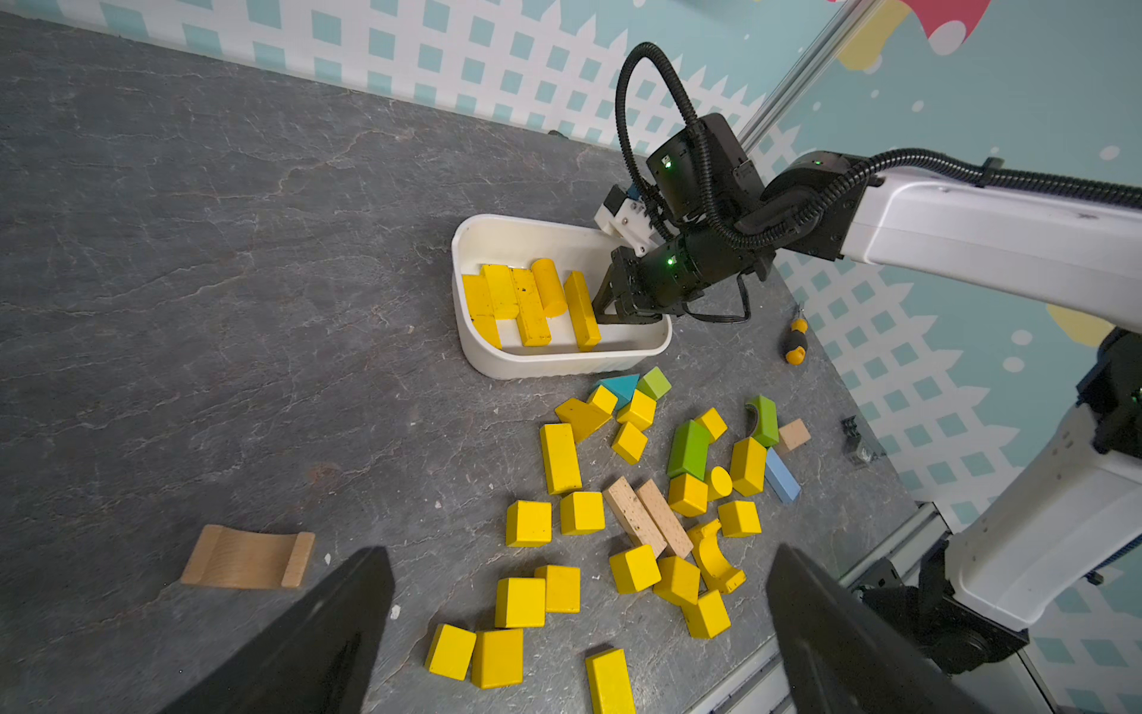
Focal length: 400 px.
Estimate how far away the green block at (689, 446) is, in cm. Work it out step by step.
Real size ≈ 5.8 cm
Edge pixels: (685, 473), (694, 421)
Apparent size = sqrt((694 - 685)^2 + (473 - 421)^2) = 53 px
Depth = focal length * real size / apparent size = 400 * 5.8 / 53 = 43.8 cm
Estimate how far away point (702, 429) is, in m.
0.46
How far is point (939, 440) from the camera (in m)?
0.65
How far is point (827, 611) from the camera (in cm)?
7.4
